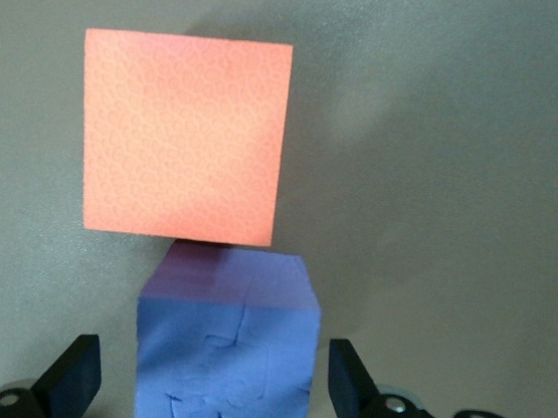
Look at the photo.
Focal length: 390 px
(1) Which horizontal and vertical shift centers the end effector on the orange block located at (185, 134)? Tell me briefly.
Solution: Shift 0.6 cm to the left and 8.9 cm up.
(2) up or down, tool frame, gripper line to the purple block located at (225, 353), how far
Tell me briefly.
Solution: I'd say 1.7 cm up.
